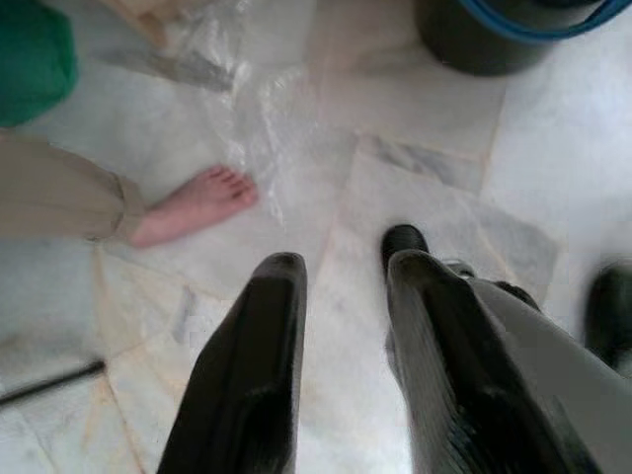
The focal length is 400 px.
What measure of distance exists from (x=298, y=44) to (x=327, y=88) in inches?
3.46

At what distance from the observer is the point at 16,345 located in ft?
2.538

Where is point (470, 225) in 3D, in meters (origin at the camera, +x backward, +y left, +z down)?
(-0.601, -0.224, -0.016)

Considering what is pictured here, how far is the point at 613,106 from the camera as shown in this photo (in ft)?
1.889

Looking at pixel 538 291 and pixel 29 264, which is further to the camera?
pixel 29 264

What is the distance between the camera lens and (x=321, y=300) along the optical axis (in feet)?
2.104

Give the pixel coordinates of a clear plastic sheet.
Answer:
(248, 108)

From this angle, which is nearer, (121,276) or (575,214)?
(575,214)

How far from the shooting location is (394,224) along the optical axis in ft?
2.048

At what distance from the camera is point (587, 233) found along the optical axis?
0.571m

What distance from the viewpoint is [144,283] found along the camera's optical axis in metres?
0.707

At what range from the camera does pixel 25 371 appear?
764 millimetres

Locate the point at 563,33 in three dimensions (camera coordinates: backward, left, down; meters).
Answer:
(-0.423, -0.256, -0.214)

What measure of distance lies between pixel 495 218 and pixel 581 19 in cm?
26.7

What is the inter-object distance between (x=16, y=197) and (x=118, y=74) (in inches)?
17.07

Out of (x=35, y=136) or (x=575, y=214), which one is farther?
(x=35, y=136)

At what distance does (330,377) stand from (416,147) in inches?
15.06

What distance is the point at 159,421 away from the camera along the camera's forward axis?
690mm
